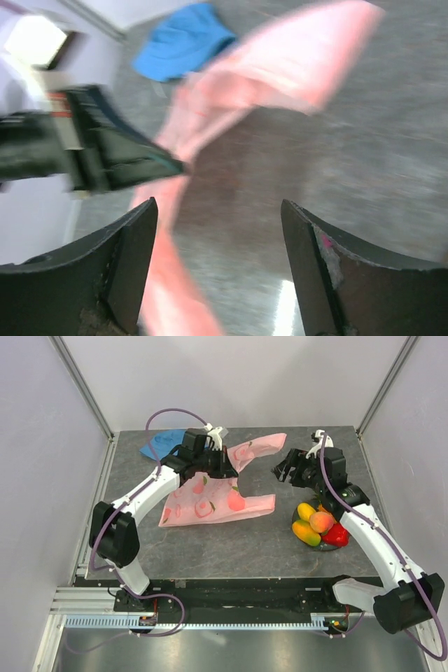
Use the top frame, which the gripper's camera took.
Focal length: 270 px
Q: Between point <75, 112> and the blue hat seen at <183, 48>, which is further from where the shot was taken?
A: The blue hat seen at <183, 48>
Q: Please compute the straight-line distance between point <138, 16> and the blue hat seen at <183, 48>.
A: 26.4cm
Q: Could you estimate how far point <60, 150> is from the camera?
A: 23.5cm
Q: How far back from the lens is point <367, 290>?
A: 6.2cm
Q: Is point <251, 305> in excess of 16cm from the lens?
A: Yes
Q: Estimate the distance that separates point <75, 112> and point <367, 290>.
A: 24.3cm
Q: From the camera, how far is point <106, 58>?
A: 83.0cm
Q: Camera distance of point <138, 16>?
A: 74.2cm
